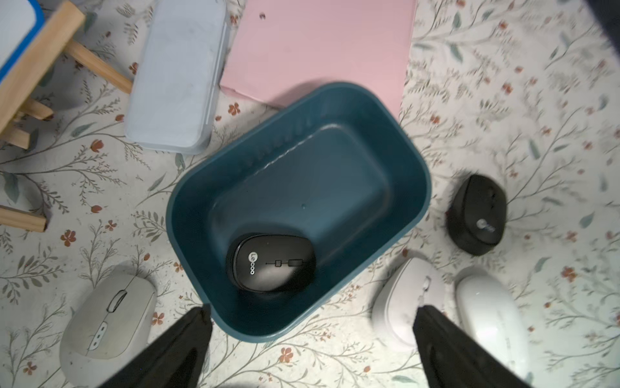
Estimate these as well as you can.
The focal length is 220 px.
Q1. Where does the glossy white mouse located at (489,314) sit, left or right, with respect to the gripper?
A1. Right.

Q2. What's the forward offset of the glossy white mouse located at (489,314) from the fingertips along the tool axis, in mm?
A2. 91 millimeters.

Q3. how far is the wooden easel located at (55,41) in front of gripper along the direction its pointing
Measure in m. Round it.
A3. 0.17 meters.

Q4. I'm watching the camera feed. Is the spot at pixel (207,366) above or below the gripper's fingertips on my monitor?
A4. Below.

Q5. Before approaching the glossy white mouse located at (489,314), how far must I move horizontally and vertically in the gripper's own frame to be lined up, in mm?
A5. 194 millimeters right and 125 millimeters down.

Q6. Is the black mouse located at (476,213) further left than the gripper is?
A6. No.

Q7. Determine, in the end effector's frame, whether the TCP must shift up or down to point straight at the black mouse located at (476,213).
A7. Down.

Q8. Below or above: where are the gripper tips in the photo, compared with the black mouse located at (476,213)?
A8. Below.

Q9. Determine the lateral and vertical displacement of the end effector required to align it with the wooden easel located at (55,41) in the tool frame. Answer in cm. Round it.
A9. 23 centimeters left and 12 centimeters up.

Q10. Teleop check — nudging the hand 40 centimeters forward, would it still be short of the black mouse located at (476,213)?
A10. No.

